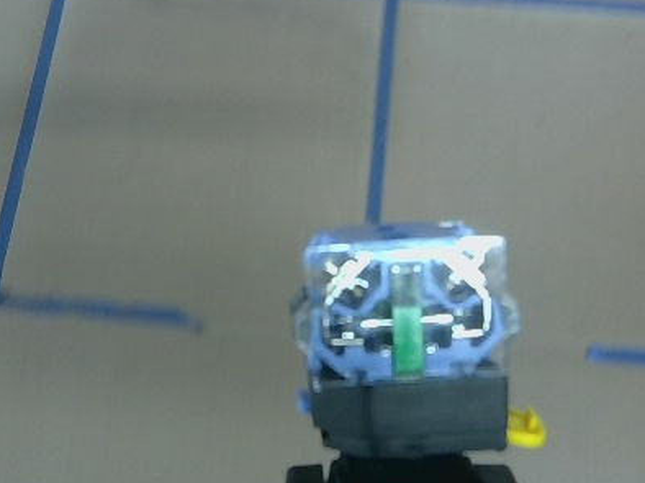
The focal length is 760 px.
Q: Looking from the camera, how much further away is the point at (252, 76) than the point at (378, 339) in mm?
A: The point at (252, 76) is farther by 393 mm.
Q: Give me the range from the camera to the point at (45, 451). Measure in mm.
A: The depth is 457 mm.
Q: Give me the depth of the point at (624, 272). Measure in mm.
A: It's roughly 482 mm from the lens.
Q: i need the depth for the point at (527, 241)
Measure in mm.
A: 490 mm, roughly.
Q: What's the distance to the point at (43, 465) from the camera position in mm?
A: 455 mm.
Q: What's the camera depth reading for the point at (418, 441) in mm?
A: Looks like 139 mm.
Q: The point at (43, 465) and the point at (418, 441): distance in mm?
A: I get 378 mm.
